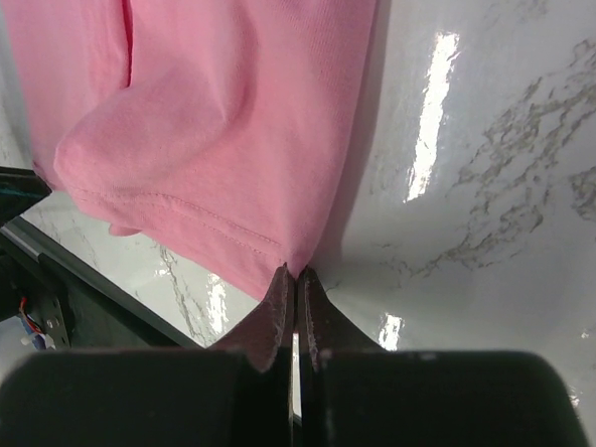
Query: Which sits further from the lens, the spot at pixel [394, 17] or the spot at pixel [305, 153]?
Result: The spot at pixel [305, 153]
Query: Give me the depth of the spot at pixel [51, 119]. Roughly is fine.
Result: 238 mm
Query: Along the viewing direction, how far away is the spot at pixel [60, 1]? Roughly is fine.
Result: 193 mm
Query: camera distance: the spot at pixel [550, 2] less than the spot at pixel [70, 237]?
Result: Yes
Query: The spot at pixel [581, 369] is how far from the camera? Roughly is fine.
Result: 102 mm
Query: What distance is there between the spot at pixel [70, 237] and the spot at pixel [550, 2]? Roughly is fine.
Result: 309 mm
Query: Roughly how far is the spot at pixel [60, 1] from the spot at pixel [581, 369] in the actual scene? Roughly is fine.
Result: 258 mm
